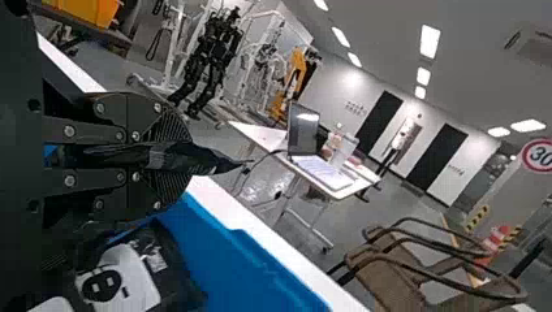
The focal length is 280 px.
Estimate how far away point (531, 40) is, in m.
3.17
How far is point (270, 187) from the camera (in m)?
2.95
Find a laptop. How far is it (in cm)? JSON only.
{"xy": [303, 118], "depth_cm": 130.5}
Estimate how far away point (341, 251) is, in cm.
238.3
